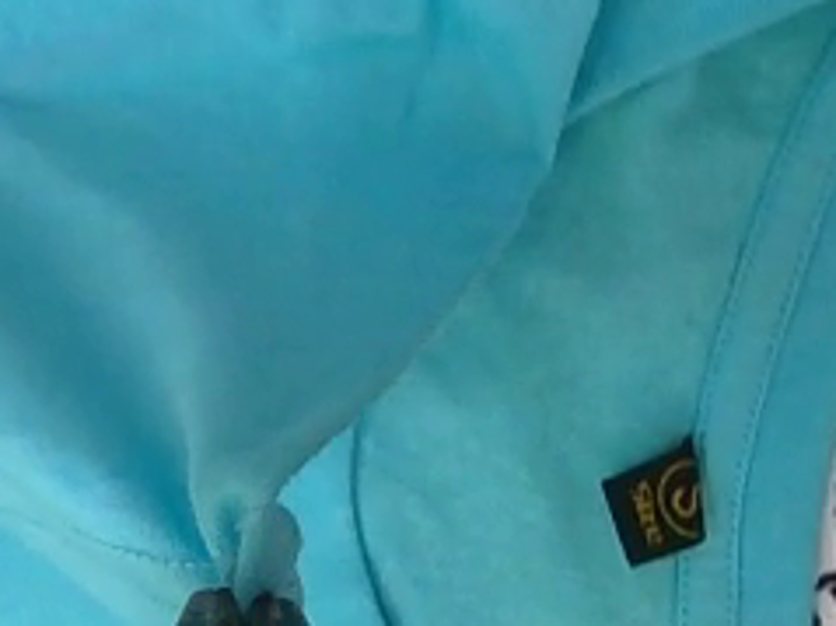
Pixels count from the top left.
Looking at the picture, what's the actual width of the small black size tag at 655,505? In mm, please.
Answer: roughly 15 mm
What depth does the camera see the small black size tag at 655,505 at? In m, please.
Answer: 0.229 m, roughly.
